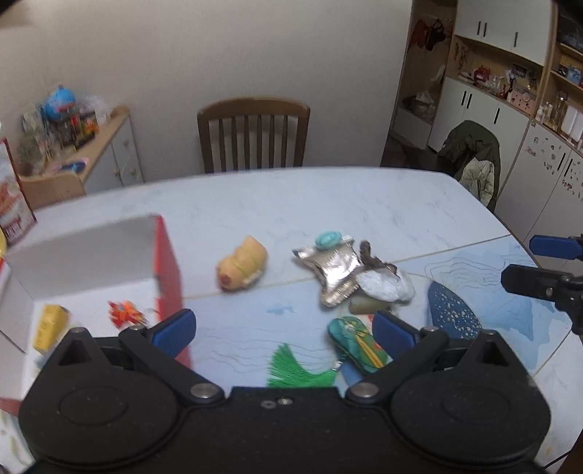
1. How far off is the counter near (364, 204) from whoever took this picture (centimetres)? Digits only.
53.1
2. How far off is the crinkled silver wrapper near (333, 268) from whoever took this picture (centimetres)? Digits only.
36.2
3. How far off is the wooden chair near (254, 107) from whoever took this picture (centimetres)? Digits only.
100.0
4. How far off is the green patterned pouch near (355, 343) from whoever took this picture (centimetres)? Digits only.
28.3
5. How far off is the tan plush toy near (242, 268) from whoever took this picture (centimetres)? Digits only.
34.7
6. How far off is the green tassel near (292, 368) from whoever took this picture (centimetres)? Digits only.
29.6
